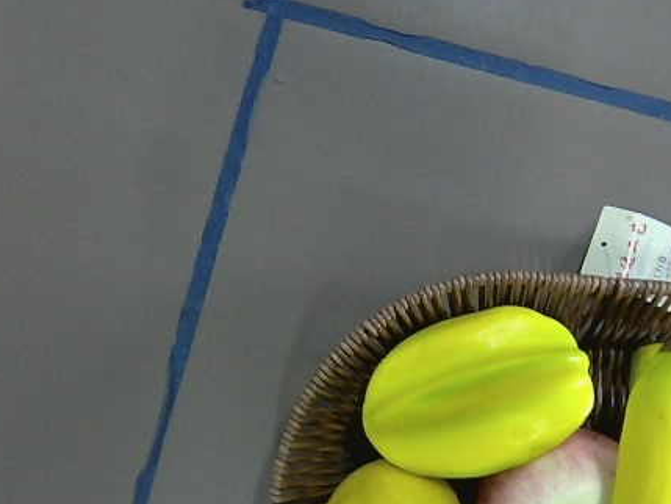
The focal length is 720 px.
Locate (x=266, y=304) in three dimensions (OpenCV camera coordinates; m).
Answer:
(-0.036, 0.027, 0.374)

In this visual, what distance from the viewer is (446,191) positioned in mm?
378

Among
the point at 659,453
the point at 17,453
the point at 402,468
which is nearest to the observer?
the point at 659,453

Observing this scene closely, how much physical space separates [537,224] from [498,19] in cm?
10.8

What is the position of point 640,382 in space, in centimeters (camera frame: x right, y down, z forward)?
(12.1, 5.2, 28.6)

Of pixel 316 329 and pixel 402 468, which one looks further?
pixel 316 329

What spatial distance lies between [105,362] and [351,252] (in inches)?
5.49

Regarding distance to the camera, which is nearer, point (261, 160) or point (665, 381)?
point (665, 381)

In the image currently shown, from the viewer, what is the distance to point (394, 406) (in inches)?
12.10

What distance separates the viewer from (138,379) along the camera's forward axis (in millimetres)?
372

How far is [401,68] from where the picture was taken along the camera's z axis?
15.00 inches

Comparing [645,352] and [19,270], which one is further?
[19,270]

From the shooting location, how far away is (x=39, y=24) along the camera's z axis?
14.94 inches

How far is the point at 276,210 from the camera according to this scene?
37.7 centimetres

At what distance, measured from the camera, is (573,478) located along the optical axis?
11.67 inches

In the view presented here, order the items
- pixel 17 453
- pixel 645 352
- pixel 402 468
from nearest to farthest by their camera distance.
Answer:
1. pixel 402 468
2. pixel 645 352
3. pixel 17 453

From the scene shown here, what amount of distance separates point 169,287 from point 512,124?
197 mm

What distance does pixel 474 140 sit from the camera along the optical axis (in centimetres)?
38.0

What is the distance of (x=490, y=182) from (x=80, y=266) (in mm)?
217

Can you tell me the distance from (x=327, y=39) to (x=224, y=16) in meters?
0.055

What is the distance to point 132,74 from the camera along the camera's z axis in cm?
37.9

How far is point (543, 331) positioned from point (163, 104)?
0.724ft

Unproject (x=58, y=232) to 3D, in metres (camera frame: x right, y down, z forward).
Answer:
(-0.143, -0.010, 0.375)
